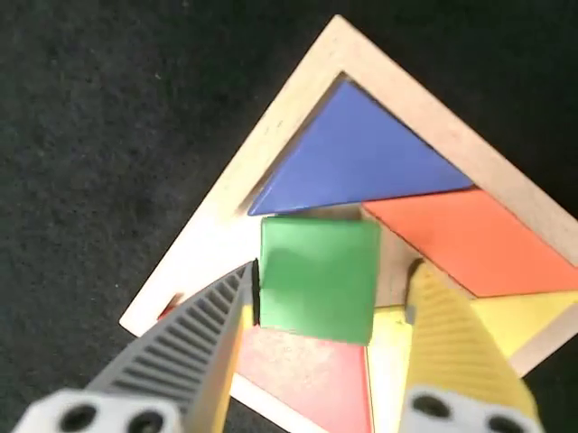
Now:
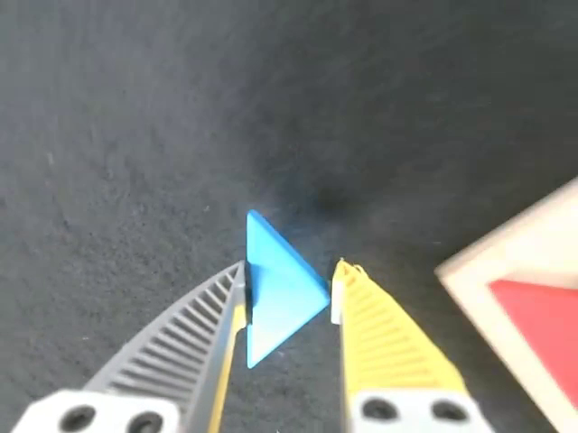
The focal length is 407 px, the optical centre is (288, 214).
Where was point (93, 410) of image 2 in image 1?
on the gripper
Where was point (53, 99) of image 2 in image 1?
out of view
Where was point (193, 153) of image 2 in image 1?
out of view
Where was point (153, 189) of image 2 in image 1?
out of view
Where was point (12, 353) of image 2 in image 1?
out of view
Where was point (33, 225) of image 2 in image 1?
out of view
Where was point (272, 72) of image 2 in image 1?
out of view
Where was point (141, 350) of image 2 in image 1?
on the gripper
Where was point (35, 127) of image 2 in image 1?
out of view
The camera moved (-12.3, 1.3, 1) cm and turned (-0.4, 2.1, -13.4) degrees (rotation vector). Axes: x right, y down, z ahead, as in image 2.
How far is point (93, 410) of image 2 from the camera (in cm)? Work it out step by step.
Match in image 1: it moves with the camera, so can't triangulate
Depth ≈ 7.2 cm
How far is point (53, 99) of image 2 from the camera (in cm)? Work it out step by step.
Match in image 1: out of view, so can't triangulate
Depth ≈ 15.0 cm
